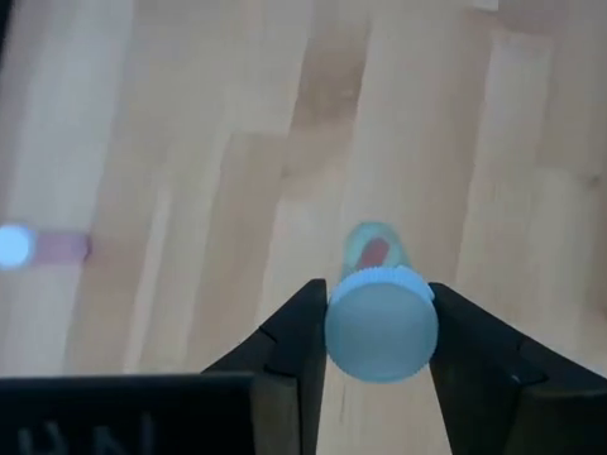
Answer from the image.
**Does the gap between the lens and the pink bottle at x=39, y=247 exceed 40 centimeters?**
nope

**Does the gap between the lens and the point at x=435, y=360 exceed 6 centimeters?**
yep

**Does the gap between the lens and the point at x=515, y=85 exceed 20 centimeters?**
yep

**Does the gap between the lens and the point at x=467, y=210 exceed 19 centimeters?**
yep

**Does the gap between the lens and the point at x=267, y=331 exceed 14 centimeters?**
nope

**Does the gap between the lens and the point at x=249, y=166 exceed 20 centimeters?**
yep

